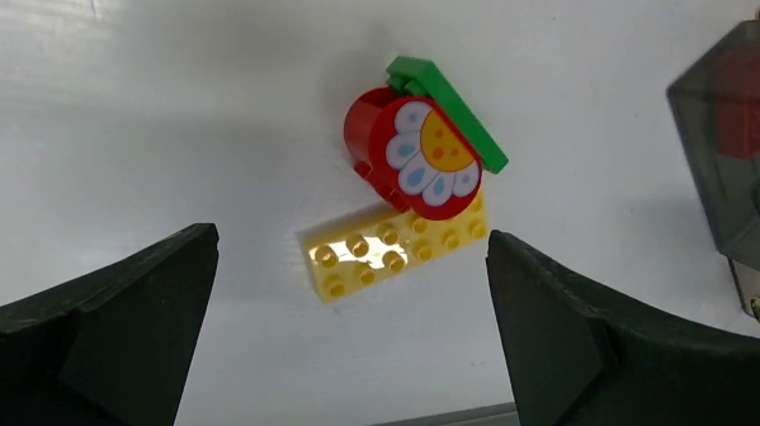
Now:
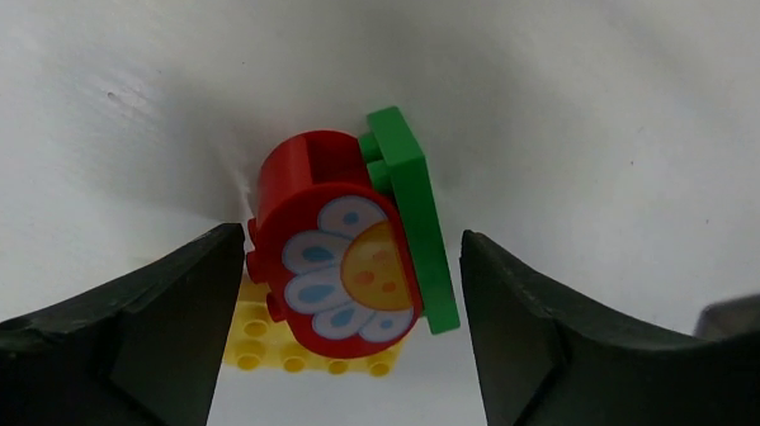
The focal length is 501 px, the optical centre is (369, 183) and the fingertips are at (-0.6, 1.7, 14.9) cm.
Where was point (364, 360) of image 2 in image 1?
[465, 217]
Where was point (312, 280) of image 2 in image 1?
[410, 168]
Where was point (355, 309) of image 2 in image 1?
[443, 177]
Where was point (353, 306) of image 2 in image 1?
[441, 175]
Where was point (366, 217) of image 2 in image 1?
[420, 113]
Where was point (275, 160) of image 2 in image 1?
[351, 119]
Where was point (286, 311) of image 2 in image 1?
[405, 198]
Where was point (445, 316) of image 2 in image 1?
[496, 157]
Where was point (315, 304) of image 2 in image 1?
[419, 185]
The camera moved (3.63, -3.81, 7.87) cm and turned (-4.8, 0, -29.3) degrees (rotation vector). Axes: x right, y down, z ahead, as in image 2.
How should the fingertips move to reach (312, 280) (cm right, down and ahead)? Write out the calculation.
Match in image 1: (410, 168)
Lens distortion: small
Without the rotation = (410, 168) rotated by (4.8, 0, 29.3) degrees = (423, 150)
Disparity in y = 150 - 280 = -130 px
Pixels from centre = 150 - 183 = -33 px
Depth = (focal length * move down - pixels from centre * move ahead) / disparity = (501 * (-3.81) - (-33) * 7.87) / (-130) = (-1908.81 - (-259.71)) / (-130) = -1649.1 / (-130) = 12.7 cm
Right of the camera = (x - centre x) * depth / focal length = (312 - 369) * 12.7 / 501 = -1.4 cm
Down from the camera = (y - centre y) * depth / focal length = (280 - 183) * 12.7 / 501 = 2.5 cm
Offset = (right, down, depth) - fingertips = (-1.4, 2.5, 12.7) - (-0.6, 1.7, 14.9) = (-0.8, 0.8, -2.2) cm
If I closed now, would that point be between the fingertips? maybe
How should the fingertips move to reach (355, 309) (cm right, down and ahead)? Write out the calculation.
Match in image 1: (443, 177)
Lens distortion: small
Without the rotation = (443, 177) rotated by (4.8, 0, 29.3) degrees = (447, 174)
Disparity in y = 174 - 309 = -135 px
Pixels from centre = 174 - 183 = -9 px
Depth = (focal length * move down - pixels from centre * move ahead) / disparity = (501 * (-3.81) - (-9) * 7.87) / (-135) = (-1908.81 - (-70.83)) / (-135) = -1837.98 / (-135) = 13.6 cm
Right of the camera = (x - centre x) * depth / focal length = (355 - 369) * 13.6 / 501 = -0.4 cm
Down from the camera = (y - centre y) * depth / focal length = (309 - 183) * 13.6 / 501 = 3.4 cm
Offset = (right, down, depth) - fingertips = (-0.4, 3.4, 13.6) - (-0.6, 1.7, 14.9) = (0.2, 1.7, -1.3) cm
If I closed now, would that point be between the fingertips? yes
